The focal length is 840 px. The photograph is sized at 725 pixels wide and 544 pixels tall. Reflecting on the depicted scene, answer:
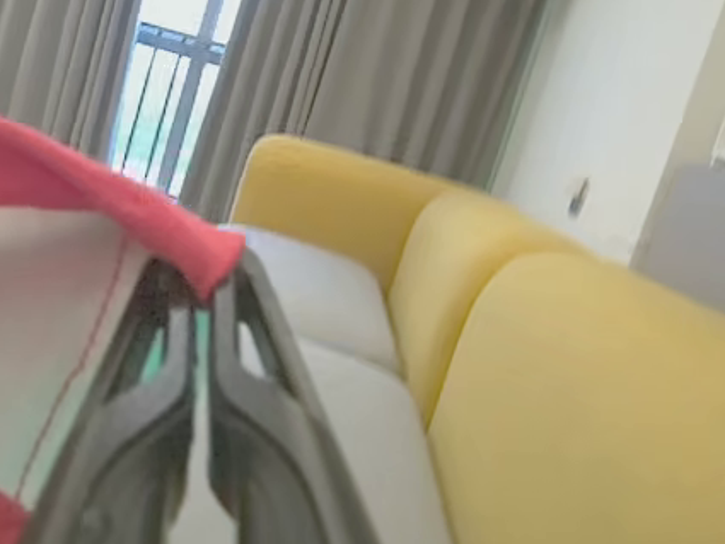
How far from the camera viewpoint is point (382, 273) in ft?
9.350

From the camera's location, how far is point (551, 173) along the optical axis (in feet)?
9.001

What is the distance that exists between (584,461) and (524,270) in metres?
0.661

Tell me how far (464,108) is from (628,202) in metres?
1.836

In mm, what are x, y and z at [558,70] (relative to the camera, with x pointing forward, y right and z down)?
(3093, 676, -713)

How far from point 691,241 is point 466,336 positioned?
439 millimetres

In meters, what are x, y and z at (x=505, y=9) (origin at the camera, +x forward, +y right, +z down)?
(3.667, 0.597, -1.119)

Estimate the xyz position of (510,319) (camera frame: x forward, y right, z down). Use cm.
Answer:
(136.5, 21.9, 7.0)

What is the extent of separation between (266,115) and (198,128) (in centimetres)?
34.3

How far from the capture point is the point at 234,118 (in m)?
3.703

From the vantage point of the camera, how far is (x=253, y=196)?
9.487 ft

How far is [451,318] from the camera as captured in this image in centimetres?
175.4

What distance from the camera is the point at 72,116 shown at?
3.658 meters

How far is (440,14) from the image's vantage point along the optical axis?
3.661m

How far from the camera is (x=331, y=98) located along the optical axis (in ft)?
12.124

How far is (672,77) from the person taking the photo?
6.335ft
